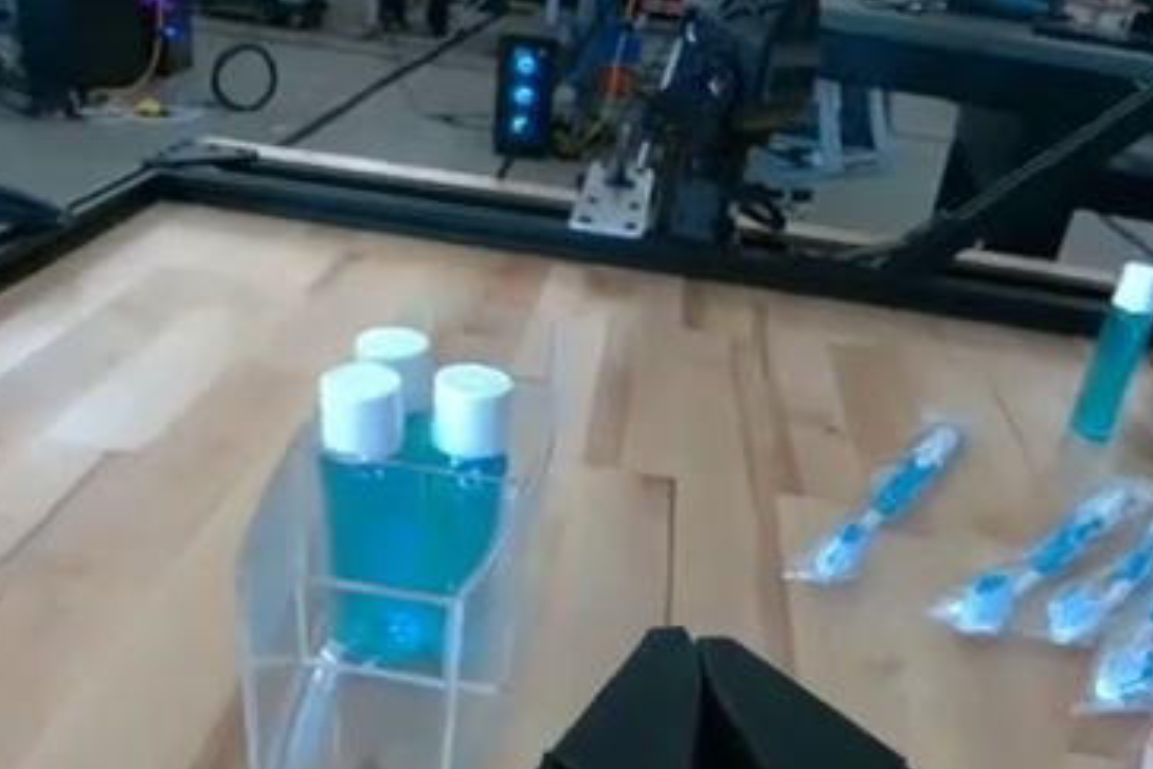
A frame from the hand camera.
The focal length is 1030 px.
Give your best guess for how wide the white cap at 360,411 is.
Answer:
0.8in.
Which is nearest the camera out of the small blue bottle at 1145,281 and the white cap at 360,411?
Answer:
The white cap.
